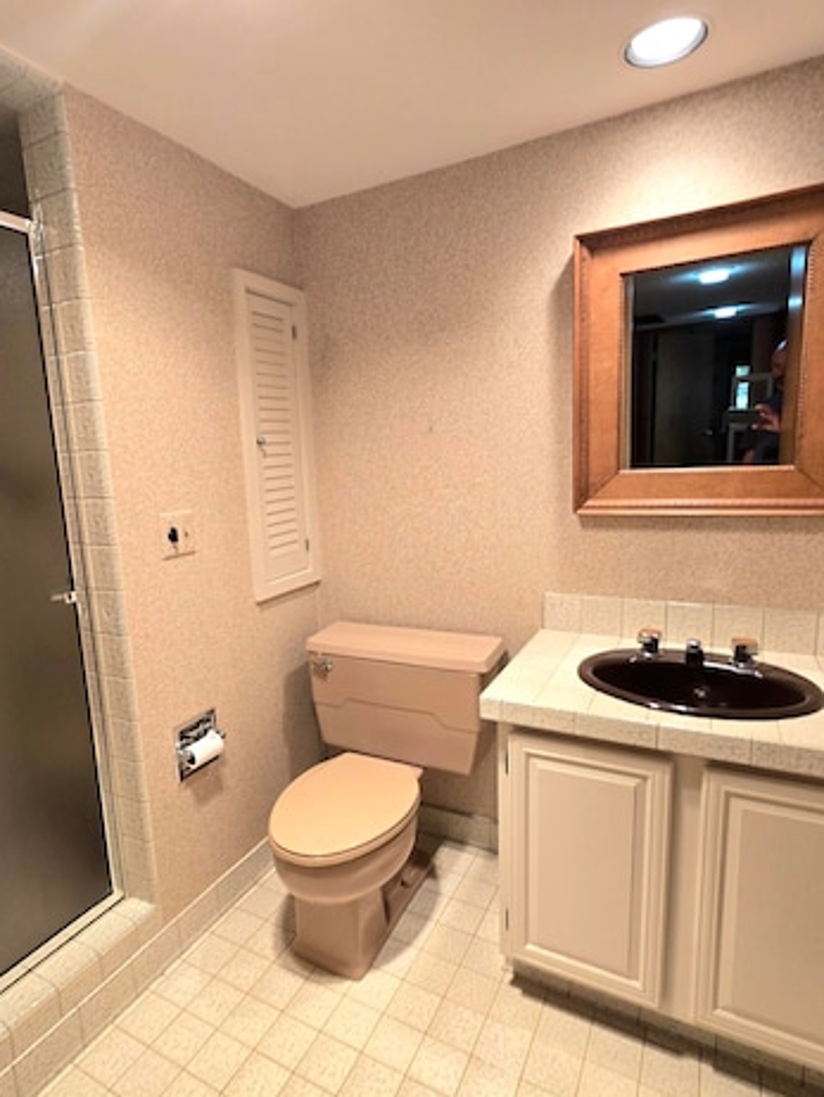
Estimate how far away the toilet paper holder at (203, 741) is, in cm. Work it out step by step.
Opposite edges: (176, 763), (225, 733)
Real size ≈ 16.9 cm
Size in pixels = √((225 − 176)² + (763 − 733)²) = 57 px
Focal length ≈ 640 px
Depth = focal length × real size ÷ size in pixels = 640 × 16.9 ÷ 57 = 189.8 cm
